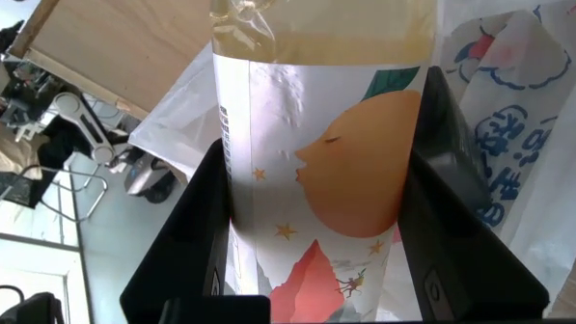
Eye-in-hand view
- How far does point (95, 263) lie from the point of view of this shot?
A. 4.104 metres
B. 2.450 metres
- B
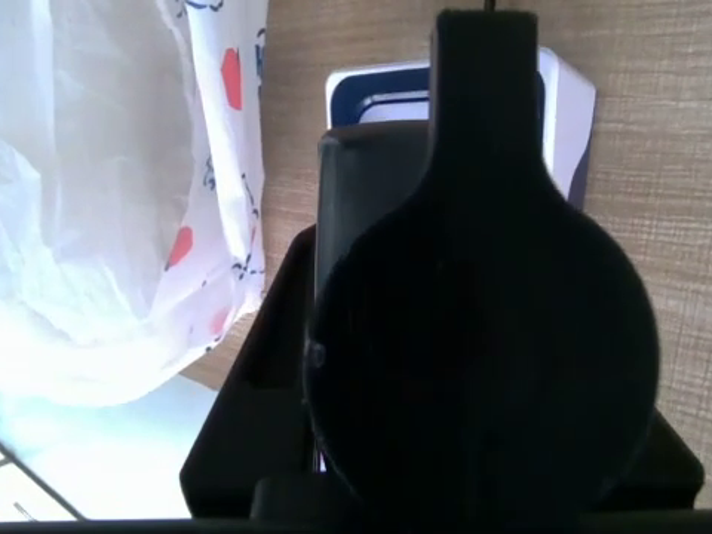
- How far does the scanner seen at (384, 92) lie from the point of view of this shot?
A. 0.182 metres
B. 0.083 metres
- A
